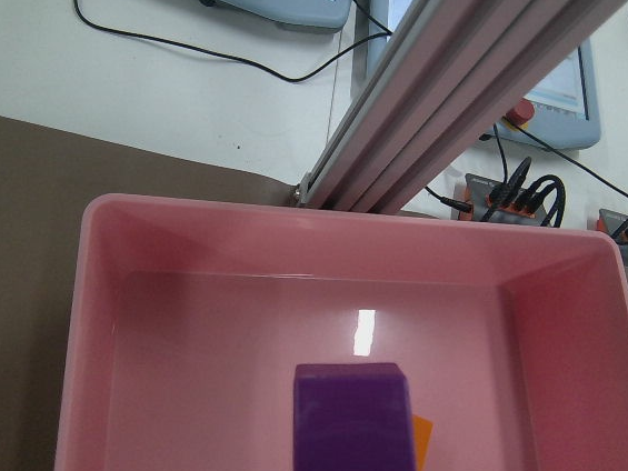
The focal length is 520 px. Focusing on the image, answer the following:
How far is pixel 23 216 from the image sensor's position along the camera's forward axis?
1.122 feet

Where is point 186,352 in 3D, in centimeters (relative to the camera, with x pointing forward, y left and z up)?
(33.8, 8.4, -7.7)

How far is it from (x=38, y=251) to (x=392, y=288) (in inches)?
9.79

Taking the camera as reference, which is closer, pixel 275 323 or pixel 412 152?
pixel 412 152

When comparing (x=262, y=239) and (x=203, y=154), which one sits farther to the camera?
(x=203, y=154)

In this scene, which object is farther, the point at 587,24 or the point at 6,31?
the point at 6,31

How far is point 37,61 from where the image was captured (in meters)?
0.50

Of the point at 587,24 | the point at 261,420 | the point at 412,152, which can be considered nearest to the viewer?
the point at 587,24

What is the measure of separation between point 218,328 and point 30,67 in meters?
0.34

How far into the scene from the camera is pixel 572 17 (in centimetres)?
19.8

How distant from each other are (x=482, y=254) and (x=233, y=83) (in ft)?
1.08

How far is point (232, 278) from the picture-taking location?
14.32 inches

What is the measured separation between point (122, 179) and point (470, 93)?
246mm

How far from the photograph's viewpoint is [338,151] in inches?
11.98

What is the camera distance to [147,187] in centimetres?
37.2

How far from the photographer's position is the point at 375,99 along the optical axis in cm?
25.4

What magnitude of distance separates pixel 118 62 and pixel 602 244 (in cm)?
46.3

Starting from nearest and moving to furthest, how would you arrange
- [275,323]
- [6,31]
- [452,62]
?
[452,62], [275,323], [6,31]

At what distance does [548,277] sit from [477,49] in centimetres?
23.0

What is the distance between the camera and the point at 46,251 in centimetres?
33.8

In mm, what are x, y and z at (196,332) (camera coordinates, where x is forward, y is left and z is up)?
(344, 79, -65)

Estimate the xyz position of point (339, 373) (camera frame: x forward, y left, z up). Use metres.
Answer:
(0.145, -0.007, -0.039)

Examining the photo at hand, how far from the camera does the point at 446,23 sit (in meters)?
0.20
